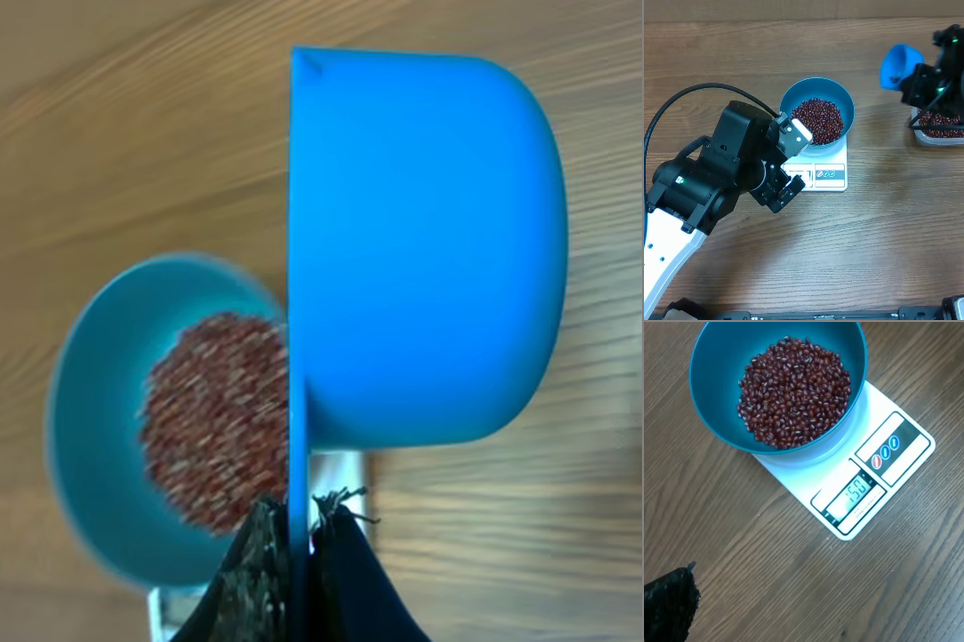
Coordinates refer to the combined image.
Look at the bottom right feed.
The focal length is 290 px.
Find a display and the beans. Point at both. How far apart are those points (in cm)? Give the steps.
Display: at (854, 491), depth: about 32.0 cm
Beans: at (791, 390), depth: about 30.6 cm
Gap in the image plane: about 12.6 cm
Depth gap = 32.0 - 30.6 = 1.4 cm
Straight-line distance = sqrt(gap in the image plane^2 + depth gap^2) = sqrt(12.6^2 + 1.4^2) = 12.7 cm
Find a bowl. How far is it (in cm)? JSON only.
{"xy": [712, 404], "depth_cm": 28.9}
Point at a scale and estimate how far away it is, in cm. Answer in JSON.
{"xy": [910, 425], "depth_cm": 32.1}
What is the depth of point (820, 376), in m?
0.306
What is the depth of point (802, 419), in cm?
30.2
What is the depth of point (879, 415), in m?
0.325
